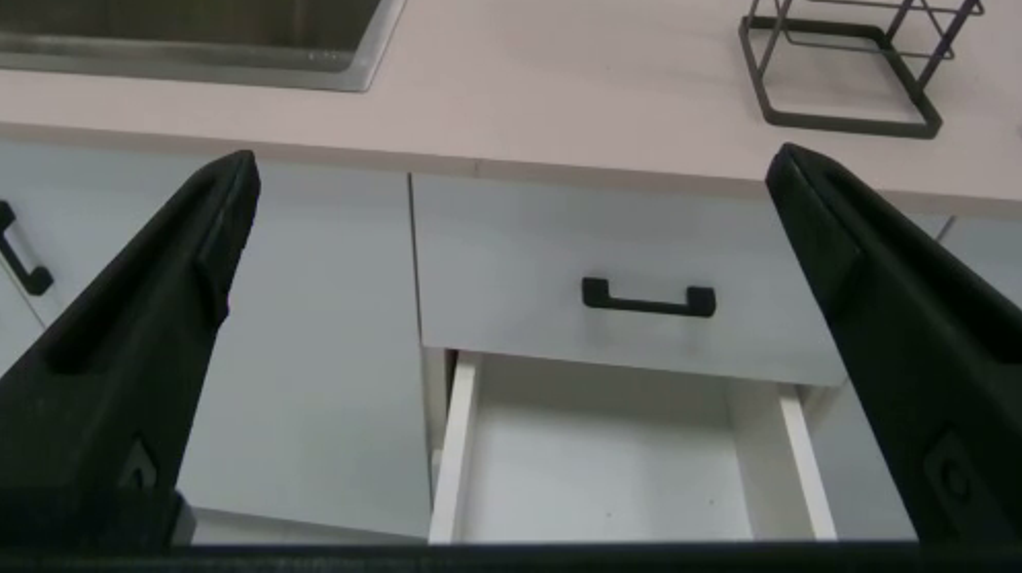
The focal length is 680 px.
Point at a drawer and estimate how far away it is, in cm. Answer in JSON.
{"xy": [599, 452], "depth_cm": 72.1}
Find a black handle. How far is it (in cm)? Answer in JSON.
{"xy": [1, 216], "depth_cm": 54.5}
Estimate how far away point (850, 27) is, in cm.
57.0
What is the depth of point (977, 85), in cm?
52.4
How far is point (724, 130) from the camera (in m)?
0.471
